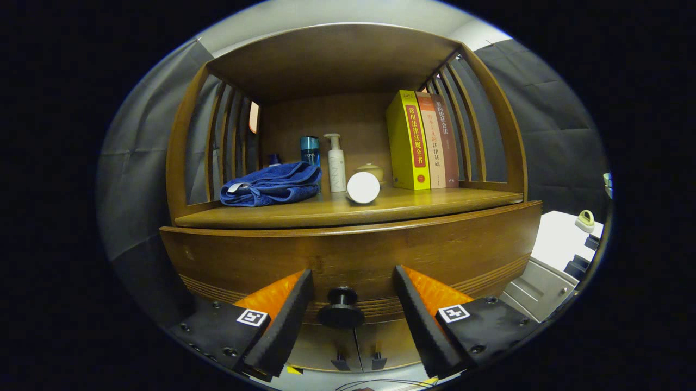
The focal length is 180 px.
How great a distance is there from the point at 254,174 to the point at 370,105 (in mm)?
421

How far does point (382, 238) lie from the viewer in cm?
14.7

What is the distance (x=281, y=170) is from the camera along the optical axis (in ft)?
1.020

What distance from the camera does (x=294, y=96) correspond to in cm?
45.7

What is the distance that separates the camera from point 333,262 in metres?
0.149

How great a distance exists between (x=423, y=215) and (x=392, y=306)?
11.6 centimetres

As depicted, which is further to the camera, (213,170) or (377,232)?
(213,170)

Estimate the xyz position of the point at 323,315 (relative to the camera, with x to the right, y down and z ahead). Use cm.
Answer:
(-2.3, 10.4, 11.5)

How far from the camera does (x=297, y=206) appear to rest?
0.764ft

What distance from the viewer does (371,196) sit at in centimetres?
20.1

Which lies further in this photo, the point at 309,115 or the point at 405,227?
the point at 309,115

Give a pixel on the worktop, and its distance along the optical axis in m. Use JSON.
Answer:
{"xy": [413, 203], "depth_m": 0.184}

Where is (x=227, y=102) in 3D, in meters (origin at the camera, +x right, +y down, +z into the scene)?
(-0.307, -0.282, 0.284)

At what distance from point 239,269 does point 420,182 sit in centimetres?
36.2

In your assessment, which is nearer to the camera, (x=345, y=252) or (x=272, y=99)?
(x=345, y=252)

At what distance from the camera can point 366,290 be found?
15.5 cm

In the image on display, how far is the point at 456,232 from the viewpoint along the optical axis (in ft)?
0.490

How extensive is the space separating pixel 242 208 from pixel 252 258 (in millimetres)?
147
